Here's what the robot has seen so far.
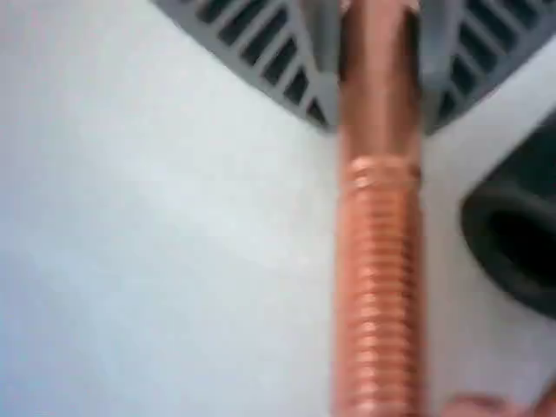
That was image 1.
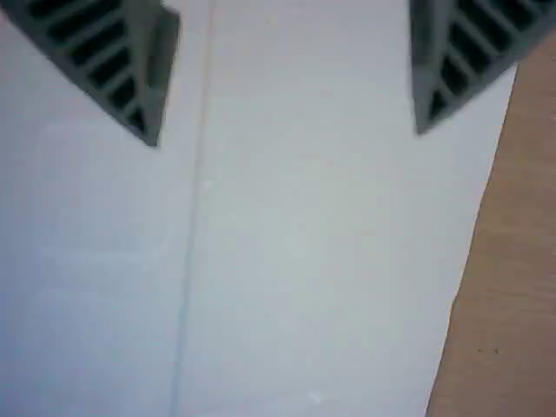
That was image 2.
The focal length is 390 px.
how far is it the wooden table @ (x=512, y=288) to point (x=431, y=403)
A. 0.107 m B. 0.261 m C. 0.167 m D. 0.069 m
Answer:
A
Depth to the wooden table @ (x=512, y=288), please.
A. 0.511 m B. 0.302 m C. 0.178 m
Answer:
B
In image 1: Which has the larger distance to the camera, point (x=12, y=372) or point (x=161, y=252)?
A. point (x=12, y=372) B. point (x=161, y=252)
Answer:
A
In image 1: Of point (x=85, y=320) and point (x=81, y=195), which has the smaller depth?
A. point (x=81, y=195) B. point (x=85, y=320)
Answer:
A
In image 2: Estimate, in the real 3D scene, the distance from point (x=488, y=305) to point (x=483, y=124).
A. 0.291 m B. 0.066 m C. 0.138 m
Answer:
C
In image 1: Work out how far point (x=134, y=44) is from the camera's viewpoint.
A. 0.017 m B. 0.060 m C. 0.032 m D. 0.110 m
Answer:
D
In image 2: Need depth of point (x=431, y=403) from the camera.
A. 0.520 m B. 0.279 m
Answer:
B
